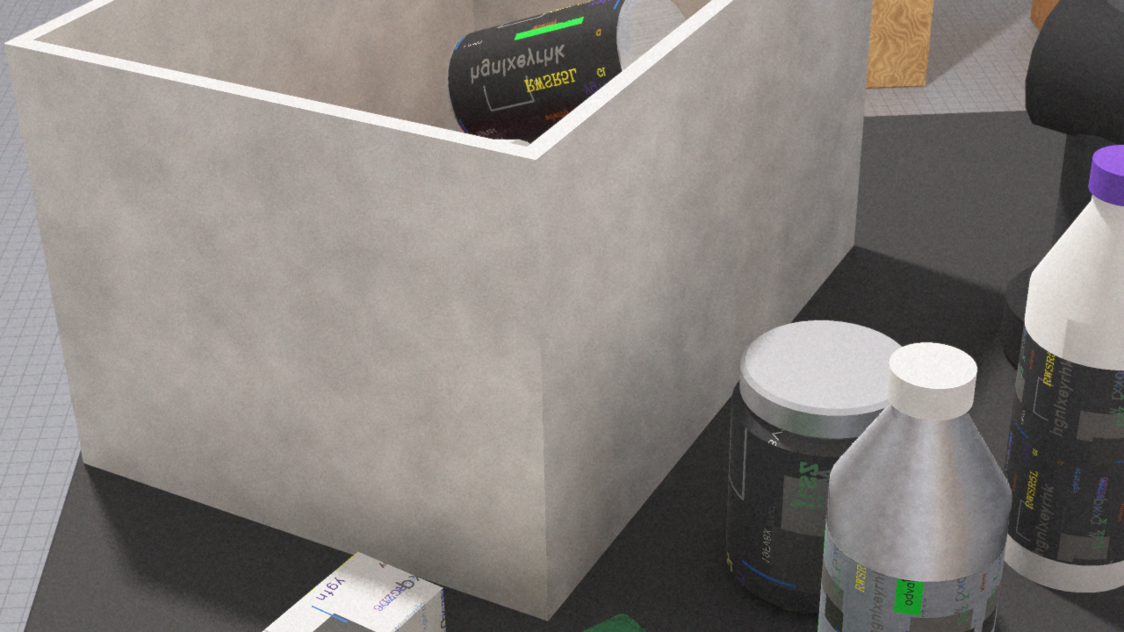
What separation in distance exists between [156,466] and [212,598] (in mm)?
91

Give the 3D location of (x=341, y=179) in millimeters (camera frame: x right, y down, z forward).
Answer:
(-88, -54, 703)

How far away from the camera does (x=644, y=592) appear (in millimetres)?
780

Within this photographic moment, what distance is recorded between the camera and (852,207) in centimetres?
103.0

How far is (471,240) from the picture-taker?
2.249ft

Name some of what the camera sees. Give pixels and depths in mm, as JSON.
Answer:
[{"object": "jar", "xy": [796, 448], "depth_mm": 719}, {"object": "can", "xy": [549, 64], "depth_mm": 899}]

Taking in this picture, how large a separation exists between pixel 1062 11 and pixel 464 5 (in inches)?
14.91

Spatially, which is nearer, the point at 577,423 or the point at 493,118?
the point at 577,423

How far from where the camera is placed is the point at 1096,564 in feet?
2.52

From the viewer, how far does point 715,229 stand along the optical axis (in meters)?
0.84

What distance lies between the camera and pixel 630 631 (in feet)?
2.36

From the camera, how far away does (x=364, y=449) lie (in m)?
0.77

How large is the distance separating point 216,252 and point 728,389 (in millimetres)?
285

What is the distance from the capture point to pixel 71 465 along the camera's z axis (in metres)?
2.45

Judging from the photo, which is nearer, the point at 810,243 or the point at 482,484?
the point at 482,484

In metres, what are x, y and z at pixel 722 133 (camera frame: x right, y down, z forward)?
(0.074, -0.084, 0.816)

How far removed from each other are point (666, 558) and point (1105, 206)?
0.25m

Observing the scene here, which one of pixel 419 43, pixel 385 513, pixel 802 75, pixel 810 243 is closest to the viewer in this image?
pixel 385 513
